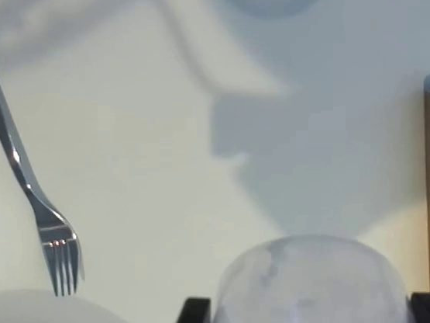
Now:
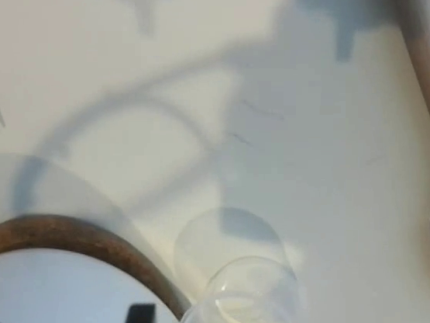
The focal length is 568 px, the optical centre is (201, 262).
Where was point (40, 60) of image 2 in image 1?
[131, 246]
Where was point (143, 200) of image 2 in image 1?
out of view
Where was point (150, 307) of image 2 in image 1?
on the gripper
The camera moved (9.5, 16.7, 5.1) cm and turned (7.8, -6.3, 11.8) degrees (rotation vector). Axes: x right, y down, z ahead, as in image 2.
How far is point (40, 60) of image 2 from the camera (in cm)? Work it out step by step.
Match in image 1: (131, 246)
Lens distortion: small
Corrected for the turn = (131, 246) rotated by (-7.8, 6.3, -11.8) degrees = (199, 331)
Shift in y = 331 - 60 = 271 px
Pixels from centre = 331 - 262 = 69 px
Depth = (focal length · move down - pixels from centre · move ahead) / shift = (568 · 16.7 - 69 · 5.1) / 271 = (9485.6 - 351.9) / 271 = 9133.7 / 271 = 33.7 cm
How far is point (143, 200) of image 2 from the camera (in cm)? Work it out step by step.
Match in image 1: out of view, so can't triangulate
Depth by eye ≈ 35.8 cm
